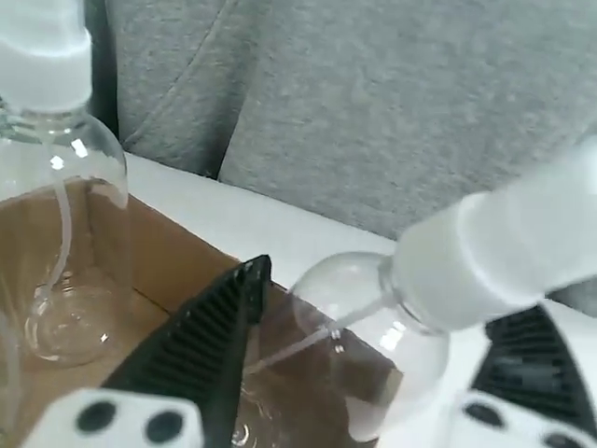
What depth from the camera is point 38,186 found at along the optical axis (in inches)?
4.69

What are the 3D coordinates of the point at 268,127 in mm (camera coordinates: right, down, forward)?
(-24, -58, 252)

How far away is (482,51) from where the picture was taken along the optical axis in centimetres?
19.8

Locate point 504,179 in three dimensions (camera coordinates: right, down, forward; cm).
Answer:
(10.5, -2.4, 22.7)

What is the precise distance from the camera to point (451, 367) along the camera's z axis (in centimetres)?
21.3

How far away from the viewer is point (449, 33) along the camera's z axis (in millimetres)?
199

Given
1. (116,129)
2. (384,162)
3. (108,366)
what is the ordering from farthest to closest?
(116,129) > (384,162) > (108,366)

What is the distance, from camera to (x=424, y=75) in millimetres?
211

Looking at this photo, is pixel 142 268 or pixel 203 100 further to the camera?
pixel 203 100

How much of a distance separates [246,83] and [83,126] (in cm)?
16.7

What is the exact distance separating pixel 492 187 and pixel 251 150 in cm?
14.4

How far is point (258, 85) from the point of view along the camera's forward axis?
0.793 ft

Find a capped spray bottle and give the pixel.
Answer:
[354, 309]

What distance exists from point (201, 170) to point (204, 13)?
0.111 m

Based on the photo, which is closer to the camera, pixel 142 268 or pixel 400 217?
pixel 142 268

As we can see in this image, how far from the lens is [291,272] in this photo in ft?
0.779

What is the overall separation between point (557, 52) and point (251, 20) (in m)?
0.159

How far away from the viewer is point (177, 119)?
0.969 ft
